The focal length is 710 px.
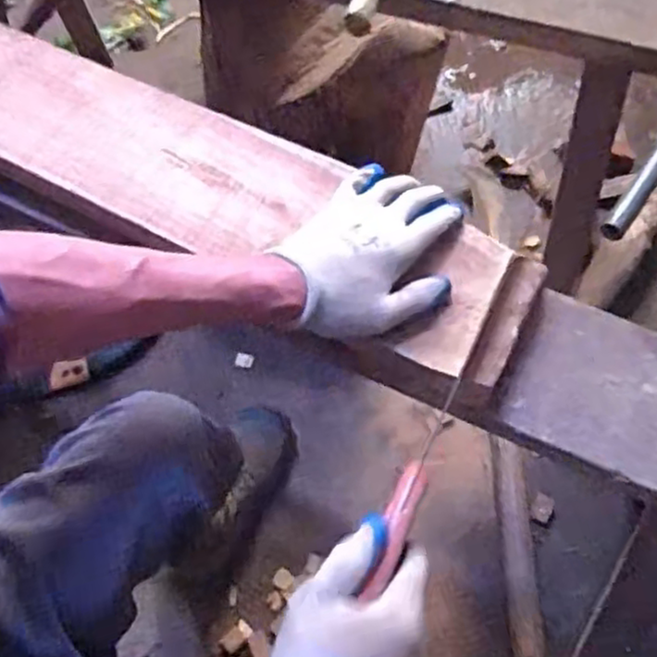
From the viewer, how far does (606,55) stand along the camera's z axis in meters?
0.773

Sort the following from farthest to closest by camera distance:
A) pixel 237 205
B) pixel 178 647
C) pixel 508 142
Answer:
pixel 508 142
pixel 178 647
pixel 237 205

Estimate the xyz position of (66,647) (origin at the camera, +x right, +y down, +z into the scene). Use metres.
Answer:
(-0.181, 0.219, 0.483)

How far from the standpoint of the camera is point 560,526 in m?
0.954

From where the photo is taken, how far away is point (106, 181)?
0.613 meters

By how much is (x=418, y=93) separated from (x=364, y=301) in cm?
55.1

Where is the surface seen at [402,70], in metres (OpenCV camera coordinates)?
(0.098, -0.339, 0.931)

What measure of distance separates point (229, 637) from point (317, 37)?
83.1 cm

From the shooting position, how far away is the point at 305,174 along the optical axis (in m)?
0.618

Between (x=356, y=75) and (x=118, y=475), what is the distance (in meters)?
0.651

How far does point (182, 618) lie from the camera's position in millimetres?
908

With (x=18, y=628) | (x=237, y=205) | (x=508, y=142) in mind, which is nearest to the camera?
(x=18, y=628)

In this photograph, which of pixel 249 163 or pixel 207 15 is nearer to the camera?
pixel 249 163

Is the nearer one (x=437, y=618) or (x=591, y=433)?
(x=591, y=433)

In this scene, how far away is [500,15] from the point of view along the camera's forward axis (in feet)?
2.491

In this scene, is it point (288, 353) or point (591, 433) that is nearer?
point (591, 433)

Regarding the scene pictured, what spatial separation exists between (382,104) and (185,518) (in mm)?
664

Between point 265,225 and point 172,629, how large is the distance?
0.584 metres

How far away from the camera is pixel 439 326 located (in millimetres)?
542

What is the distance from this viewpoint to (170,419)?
512mm

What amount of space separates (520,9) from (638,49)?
132 mm

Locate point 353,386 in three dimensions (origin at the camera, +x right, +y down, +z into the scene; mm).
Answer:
(38, 87, 1064)

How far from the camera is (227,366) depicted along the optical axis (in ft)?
3.541
